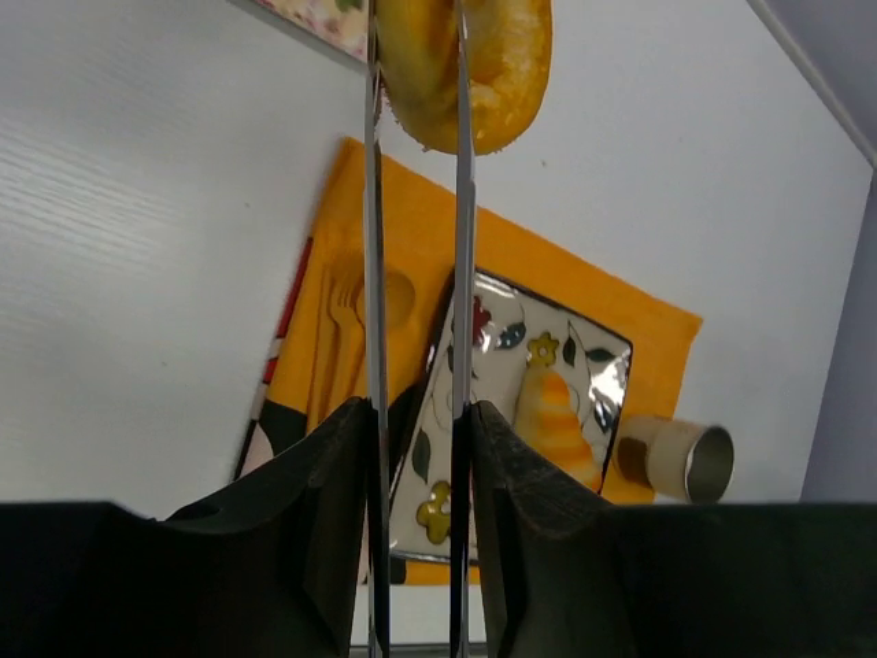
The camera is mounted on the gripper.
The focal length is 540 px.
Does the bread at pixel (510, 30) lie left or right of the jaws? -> right
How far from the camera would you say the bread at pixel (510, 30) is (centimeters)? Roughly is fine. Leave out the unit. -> 17
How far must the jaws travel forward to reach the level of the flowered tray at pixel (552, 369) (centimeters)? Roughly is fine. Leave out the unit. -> 18
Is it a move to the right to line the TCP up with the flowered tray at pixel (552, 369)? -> Yes
